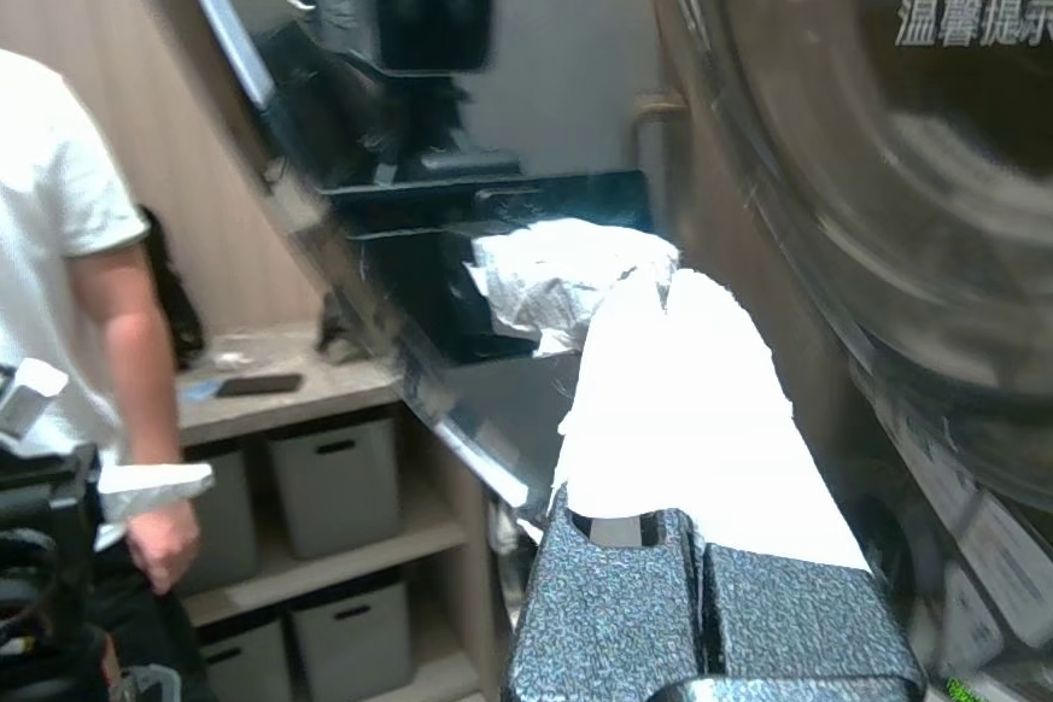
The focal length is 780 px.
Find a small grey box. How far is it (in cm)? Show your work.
Pixel: (335, 466)
Opposite edges: (281, 501), (397, 478)
Size in the image = √((397 − 281)² + (501 − 478)²) = 118 px
Actual size ≈ 24.4 cm
Distance from the camera = focal length × actual size ÷ size in the image = 780 × 24.4 ÷ 118 = 161.3 cm
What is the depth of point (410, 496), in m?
1.908
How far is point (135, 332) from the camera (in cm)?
117.3
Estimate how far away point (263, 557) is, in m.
1.693
